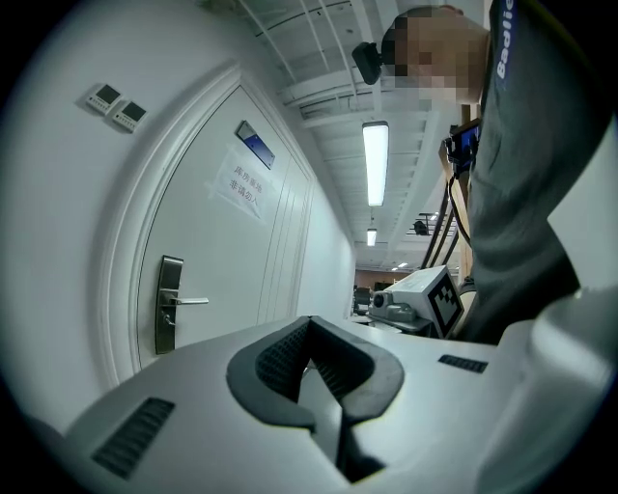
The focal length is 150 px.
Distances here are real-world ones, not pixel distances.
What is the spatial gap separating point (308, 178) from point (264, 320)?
119.8 centimetres

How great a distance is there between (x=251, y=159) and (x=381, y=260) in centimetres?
485.9

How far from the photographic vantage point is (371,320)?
0.581 feet

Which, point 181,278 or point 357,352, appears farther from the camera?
point 181,278

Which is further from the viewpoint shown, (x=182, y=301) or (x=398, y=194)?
(x=398, y=194)

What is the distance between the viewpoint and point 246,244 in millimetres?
673

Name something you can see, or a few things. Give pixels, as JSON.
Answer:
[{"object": "lock plate", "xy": [167, 305]}]

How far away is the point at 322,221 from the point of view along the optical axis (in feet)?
5.49

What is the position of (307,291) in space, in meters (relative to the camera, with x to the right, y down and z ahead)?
(-0.018, 0.438, 1.365)

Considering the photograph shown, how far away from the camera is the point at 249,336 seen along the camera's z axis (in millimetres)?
75

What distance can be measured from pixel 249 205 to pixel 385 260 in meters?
4.88

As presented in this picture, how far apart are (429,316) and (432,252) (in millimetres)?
1949

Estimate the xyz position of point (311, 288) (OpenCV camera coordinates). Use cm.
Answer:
(2.0, 42.6, 145.8)

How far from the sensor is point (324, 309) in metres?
1.93

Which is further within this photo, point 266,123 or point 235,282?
point 266,123

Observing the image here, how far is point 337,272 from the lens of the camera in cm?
251.0

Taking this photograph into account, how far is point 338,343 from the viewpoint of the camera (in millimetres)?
75

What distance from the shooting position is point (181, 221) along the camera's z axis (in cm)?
38.9
